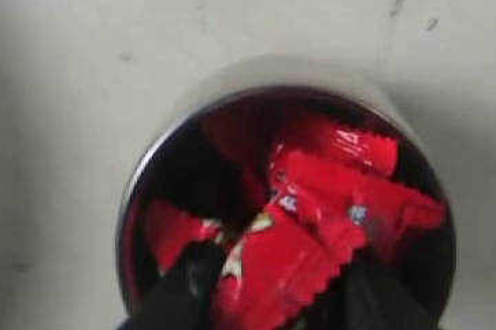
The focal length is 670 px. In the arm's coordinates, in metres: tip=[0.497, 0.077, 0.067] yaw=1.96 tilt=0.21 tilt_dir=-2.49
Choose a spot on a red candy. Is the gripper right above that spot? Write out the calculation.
Red candy: at (289, 285)
Spot straight below the gripper: (282, 289)
Error right in the picture ≈ 0.002 m
Error up in the picture ≈ 0.008 m
Picture right, in the arm's axes = (cos(yaw), sin(yaw)) = (cos(1.96), sin(1.96)) = (-0.379, 0.925)
Picture up, in the arm's axes = (-sin(yaw), cos(yaw)) = (-0.925, -0.379)
Move = error right × picture right + error up × picture up = 0.002 × (-0.379, 0.925) + 0.008 × (-0.925, -0.379) = (-0.008, -0.001) m
New position = tip + move = (0.497, 0.077) + (-0.008, -0.001) = (0.489, 0.076) m
Distance to move = √((-0.008)² + (-0.001)²) = 0.008 m
Lined up (within 0.02 m)? 0.008 < 0.02, so yes
